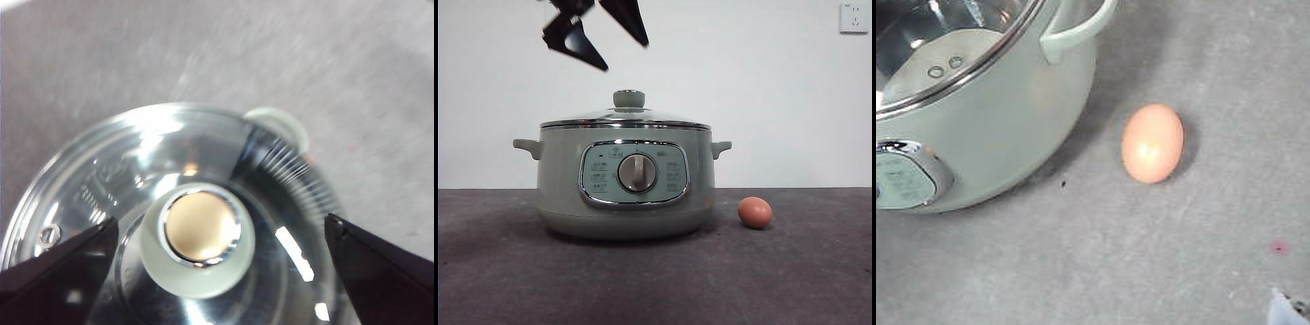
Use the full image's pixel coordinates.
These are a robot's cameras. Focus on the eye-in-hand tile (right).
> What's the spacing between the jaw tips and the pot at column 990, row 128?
245 mm
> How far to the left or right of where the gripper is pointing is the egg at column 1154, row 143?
51 mm to the right
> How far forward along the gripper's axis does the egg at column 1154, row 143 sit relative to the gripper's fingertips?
274 mm
